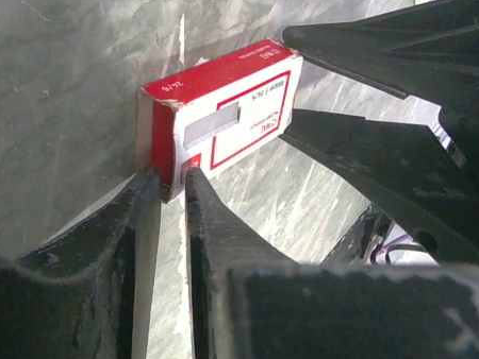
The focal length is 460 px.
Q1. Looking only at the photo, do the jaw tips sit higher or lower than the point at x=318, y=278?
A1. higher

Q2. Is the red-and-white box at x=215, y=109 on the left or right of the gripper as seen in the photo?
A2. right

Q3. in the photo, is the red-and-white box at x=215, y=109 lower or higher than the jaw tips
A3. higher

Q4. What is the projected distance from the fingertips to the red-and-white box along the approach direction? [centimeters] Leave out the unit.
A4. 1.6

